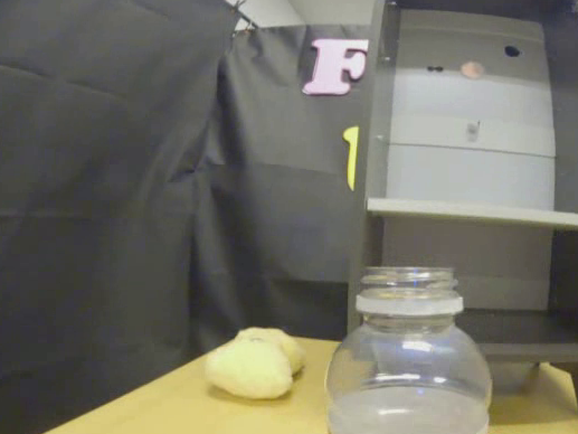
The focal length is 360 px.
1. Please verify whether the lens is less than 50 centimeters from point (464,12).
no
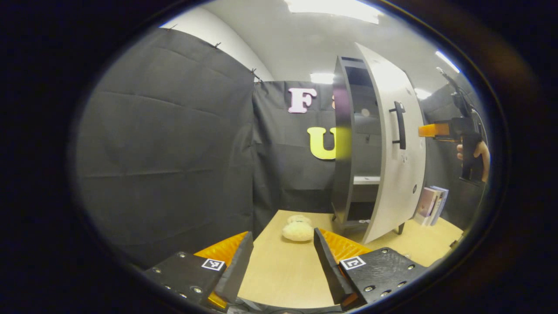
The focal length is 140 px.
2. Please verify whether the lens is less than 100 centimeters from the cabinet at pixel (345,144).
yes
